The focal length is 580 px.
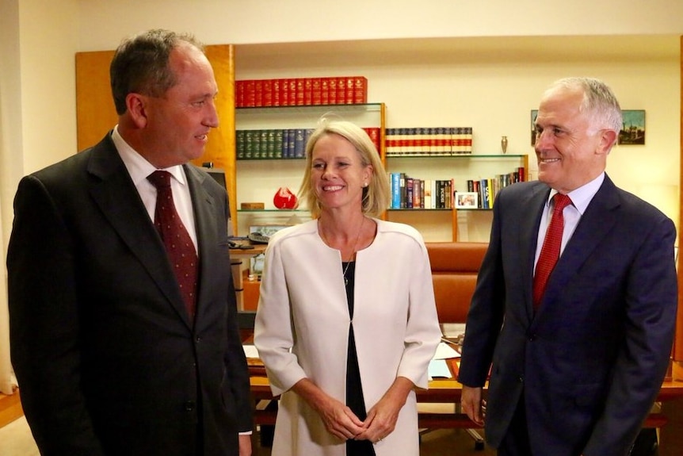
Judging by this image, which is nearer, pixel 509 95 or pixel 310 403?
pixel 310 403

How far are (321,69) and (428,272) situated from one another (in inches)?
157

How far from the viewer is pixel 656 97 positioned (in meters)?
5.29

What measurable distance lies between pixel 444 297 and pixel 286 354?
1588mm

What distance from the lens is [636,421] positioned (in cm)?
140

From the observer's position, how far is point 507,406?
158 centimetres

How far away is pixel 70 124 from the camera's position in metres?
4.89

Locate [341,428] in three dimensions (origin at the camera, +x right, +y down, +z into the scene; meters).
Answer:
(0.00, 0.57, 1.63)

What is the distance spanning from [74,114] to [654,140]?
17.0ft

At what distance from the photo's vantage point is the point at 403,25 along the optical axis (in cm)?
467

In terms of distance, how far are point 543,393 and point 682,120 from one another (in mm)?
3810

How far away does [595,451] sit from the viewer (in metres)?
1.40

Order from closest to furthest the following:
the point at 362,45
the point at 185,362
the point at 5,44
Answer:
the point at 185,362 → the point at 5,44 → the point at 362,45

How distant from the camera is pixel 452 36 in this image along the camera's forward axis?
4.66 m

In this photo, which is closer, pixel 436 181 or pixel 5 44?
pixel 5 44

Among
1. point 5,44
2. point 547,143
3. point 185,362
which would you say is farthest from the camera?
point 5,44

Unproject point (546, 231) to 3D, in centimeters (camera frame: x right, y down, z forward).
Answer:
(56, 1, 159)

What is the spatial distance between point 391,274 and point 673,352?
11.9 ft

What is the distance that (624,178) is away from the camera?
5402mm

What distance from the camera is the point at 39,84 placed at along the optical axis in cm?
447

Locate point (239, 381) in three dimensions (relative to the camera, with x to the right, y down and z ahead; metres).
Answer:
(-0.27, 0.41, 1.56)

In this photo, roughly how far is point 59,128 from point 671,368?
4.59 m

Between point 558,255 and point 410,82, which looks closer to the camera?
point 558,255
